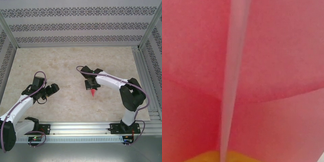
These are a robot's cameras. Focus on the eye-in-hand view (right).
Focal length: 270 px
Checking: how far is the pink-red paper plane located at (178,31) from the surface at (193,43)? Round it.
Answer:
~1 cm.
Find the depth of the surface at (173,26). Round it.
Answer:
~13 cm.
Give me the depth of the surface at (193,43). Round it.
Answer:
~13 cm.
